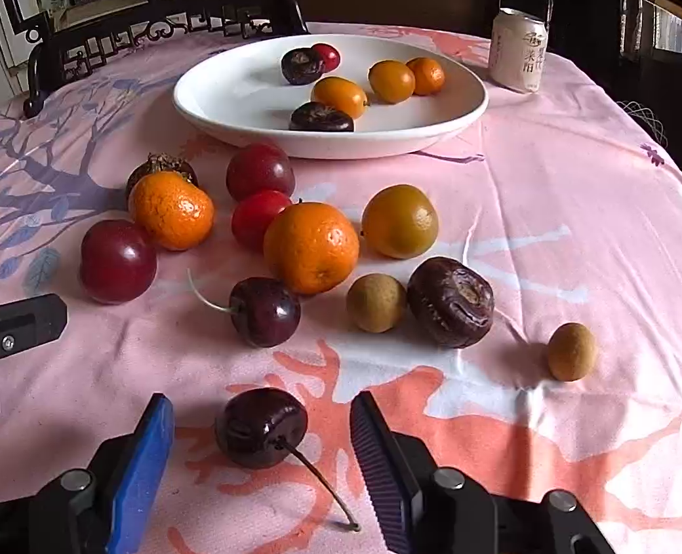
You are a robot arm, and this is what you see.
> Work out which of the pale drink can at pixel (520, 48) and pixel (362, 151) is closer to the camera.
The nearer one is pixel (362, 151).
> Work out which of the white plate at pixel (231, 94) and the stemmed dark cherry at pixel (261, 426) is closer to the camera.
The nearer one is the stemmed dark cherry.
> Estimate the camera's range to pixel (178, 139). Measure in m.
Close to 0.281 metres.
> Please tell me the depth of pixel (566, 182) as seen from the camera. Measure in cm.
Pixel (566, 182) sits about 26.1 centimetres away.
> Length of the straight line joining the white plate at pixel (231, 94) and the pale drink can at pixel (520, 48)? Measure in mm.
308 millimetres
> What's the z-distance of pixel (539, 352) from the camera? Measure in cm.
Maybe 16.5 centimetres.
